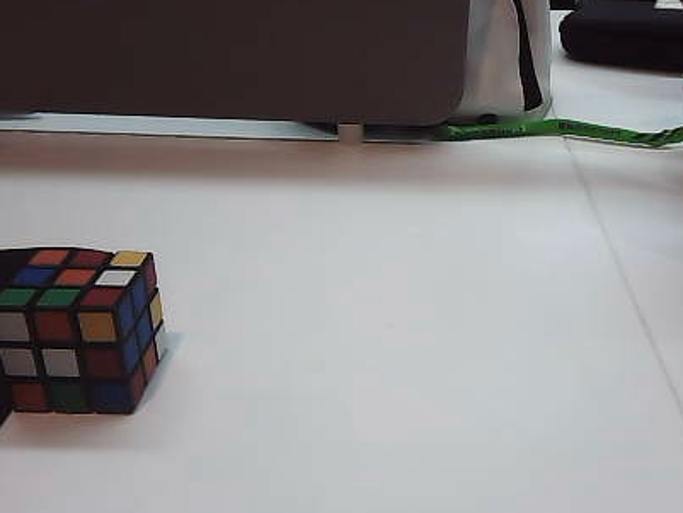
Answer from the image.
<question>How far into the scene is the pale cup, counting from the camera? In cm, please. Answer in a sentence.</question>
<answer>I can't answer that: there isn't a pale cup in the photo.</answer>
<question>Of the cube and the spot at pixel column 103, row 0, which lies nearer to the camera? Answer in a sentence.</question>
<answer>Between the cube and the spot at pixel column 103, row 0, the one more in the foreground is the cube.</answer>
